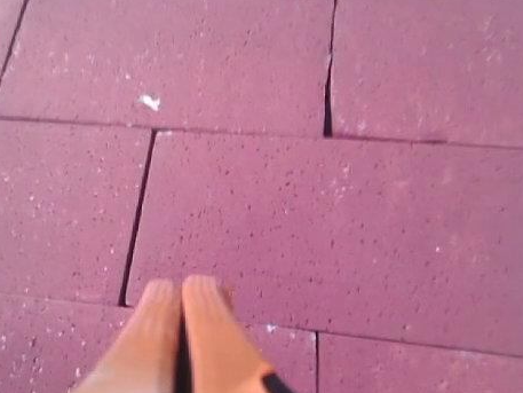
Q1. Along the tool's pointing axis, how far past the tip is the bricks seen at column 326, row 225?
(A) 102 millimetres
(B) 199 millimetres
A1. B

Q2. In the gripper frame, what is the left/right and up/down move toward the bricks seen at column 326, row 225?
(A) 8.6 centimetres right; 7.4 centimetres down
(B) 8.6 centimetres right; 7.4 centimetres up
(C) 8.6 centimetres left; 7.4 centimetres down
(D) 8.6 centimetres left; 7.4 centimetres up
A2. A

